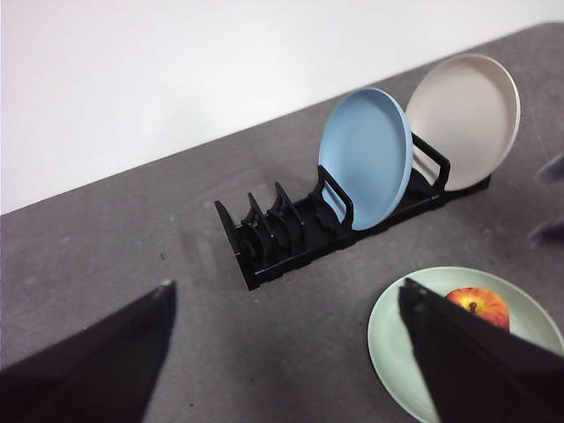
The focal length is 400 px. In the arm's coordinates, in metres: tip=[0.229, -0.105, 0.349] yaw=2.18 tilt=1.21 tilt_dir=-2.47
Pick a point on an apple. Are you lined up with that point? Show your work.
Apple: pixel (480, 301)
Spot straight below the gripper: below the picture
Error right in the picture ≈ 0.161 m
Error up in the picture ≈ 0.174 m
Picture right, in the arm's axes = (cos(yaw), sin(yaw)) = (cos(2.18), sin(2.18)) = (-0.572, 0.820)
Picture up, in the arm's axes = (-sin(yaw), cos(yaw)) = (-0.820, -0.572)
Move = error right * picture right + error up * picture up = 0.161 * (-0.572, 0.820) + 0.174 * (-0.820, -0.572) = (-0.235, 0.032) m
New position = tip + move = (0.229, -0.105) + (-0.235, 0.032) = (-0.006, -0.073) m
Length of the move = sqrt((-0.235)^2 + 0.032^2) = 0.237 m
Lined up (within 0.02 m)? 0.237 >= 0.02, so no
